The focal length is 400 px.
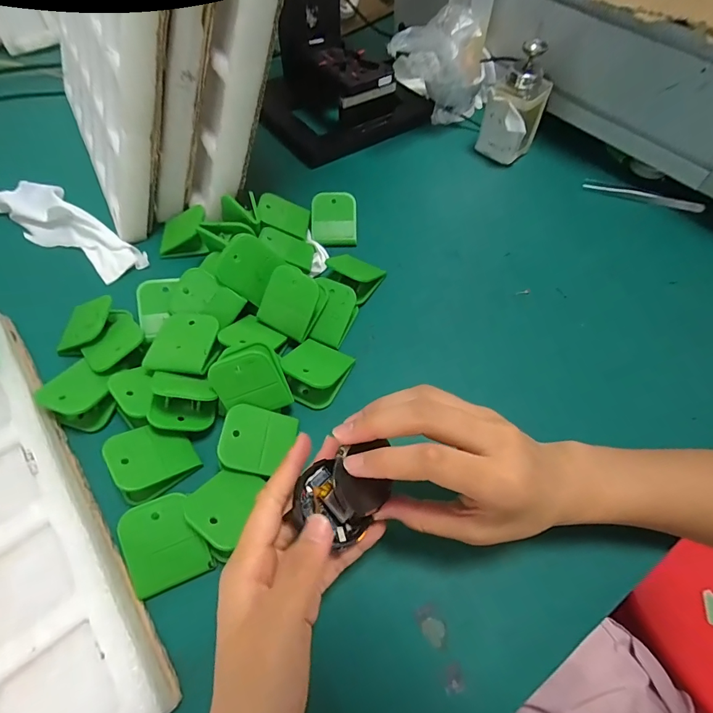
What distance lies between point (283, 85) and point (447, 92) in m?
0.220

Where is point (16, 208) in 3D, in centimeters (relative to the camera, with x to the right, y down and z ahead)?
(-35.8, -15.6, 42.4)

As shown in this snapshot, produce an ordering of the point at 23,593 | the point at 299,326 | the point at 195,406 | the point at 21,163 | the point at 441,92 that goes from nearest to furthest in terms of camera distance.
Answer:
the point at 23,593 < the point at 195,406 < the point at 299,326 < the point at 441,92 < the point at 21,163

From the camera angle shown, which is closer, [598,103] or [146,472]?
[146,472]

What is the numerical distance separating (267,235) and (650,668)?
528 millimetres

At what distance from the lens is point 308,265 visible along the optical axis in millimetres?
393

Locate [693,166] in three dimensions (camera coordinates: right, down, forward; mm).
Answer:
(347, -195, 414)

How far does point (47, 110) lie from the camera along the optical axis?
69.7cm

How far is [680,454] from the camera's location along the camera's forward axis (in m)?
0.265

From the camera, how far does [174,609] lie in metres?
0.258

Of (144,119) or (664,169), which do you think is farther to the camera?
(664,169)

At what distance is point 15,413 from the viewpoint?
0.957ft

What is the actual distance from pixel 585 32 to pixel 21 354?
643 millimetres

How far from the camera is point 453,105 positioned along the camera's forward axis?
1.725ft

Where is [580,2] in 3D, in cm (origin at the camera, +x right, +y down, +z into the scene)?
(22.6, -35.8, 40.8)

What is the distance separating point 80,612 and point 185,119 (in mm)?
389

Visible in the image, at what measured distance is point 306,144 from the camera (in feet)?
1.621

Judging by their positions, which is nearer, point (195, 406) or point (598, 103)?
point (195, 406)

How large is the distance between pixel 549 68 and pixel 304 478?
552 mm

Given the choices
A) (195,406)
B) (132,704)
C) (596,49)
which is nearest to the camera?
(132,704)

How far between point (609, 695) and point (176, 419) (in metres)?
0.418

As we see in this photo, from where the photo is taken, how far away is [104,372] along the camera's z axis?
0.321 metres

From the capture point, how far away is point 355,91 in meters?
0.470
